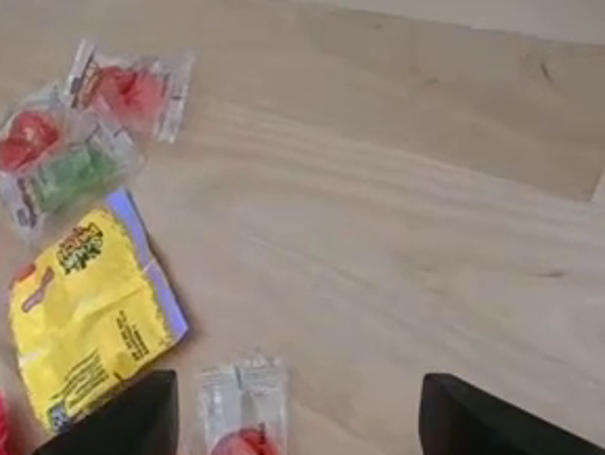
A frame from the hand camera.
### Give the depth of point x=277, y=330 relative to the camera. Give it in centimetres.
24.1 cm

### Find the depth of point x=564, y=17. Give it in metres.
0.228 m

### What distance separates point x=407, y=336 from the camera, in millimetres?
218 mm

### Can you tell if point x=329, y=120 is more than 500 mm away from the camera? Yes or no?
No

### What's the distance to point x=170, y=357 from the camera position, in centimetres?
25.9 cm

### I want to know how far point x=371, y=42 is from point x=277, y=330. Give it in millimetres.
112 mm

